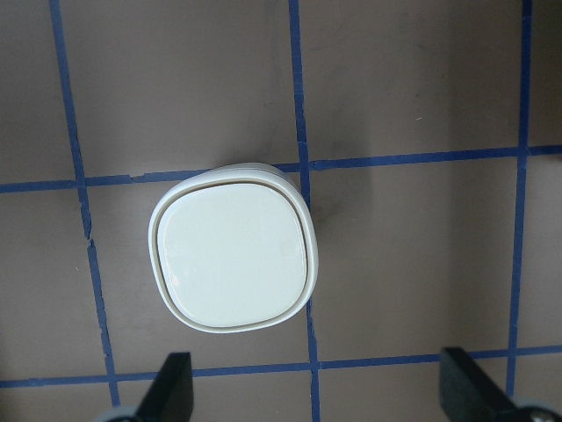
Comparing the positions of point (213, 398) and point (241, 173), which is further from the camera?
point (213, 398)

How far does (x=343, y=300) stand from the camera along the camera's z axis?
0.472 meters

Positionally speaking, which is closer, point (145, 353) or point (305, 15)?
point (305, 15)

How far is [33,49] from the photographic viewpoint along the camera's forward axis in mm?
410

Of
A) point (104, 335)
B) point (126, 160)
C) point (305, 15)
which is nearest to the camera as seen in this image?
point (305, 15)

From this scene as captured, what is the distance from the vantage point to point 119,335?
481mm

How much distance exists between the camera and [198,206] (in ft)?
1.012

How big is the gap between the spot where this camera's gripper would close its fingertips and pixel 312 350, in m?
0.344

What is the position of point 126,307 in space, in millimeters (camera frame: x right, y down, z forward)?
(-187, 115, 473)

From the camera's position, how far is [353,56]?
0.416 metres

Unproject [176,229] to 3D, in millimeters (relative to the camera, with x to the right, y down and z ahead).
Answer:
(-85, 17, 314)

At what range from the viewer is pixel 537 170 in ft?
1.447

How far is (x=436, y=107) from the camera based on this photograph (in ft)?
1.401

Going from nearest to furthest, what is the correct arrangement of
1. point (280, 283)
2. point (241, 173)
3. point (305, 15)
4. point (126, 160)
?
point (241, 173) → point (280, 283) → point (305, 15) → point (126, 160)

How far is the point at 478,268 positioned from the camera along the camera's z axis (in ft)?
1.524

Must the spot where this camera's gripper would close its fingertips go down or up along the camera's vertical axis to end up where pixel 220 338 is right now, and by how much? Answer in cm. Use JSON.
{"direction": "down", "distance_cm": 9.4}

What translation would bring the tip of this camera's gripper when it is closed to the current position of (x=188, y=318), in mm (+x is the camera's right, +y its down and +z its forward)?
(-92, 32, 178)

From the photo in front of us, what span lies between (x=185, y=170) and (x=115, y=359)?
24.7 cm

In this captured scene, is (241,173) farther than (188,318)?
No

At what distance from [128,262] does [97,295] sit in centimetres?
5.7

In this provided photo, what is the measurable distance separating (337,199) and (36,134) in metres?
0.329

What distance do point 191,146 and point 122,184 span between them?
0.087m

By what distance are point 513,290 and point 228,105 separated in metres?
0.385

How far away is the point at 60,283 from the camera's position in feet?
1.529

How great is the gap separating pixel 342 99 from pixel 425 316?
10.56 inches

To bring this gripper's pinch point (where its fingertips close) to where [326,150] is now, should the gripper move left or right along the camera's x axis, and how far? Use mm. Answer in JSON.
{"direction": "right", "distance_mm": 32}

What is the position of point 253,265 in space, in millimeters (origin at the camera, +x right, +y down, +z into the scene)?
(-26, 45, 322)
